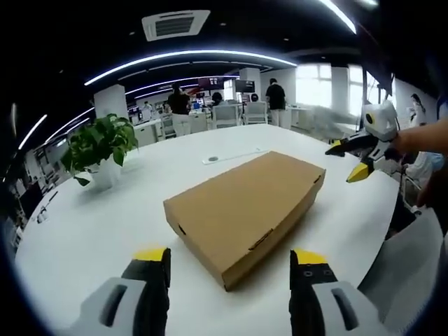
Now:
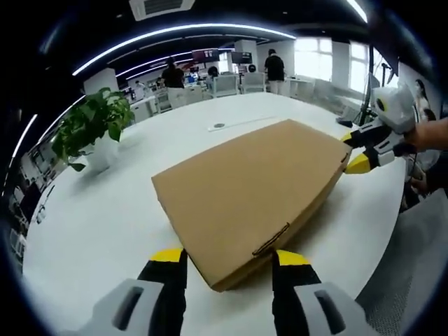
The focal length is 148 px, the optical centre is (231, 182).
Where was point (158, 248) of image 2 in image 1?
hidden
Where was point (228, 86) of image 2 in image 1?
[229, 116]
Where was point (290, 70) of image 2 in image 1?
[291, 98]
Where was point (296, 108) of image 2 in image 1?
[290, 140]
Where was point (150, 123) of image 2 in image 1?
[153, 149]
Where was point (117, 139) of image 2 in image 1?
[120, 164]
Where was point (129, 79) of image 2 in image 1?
[137, 98]
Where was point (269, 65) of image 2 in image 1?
[271, 94]
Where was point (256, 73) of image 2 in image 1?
[258, 102]
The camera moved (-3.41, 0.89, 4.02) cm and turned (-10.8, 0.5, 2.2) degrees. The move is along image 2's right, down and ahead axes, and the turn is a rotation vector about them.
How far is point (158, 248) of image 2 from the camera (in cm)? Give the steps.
Same point in image 1: hidden, so can't triangulate
Depth by eye ≈ 19.6 cm
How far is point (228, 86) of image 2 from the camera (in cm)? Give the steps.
Same point in image 1: (229, 116)
Lens distortion: too large to triangulate
Depth by eye ≈ 218.6 cm
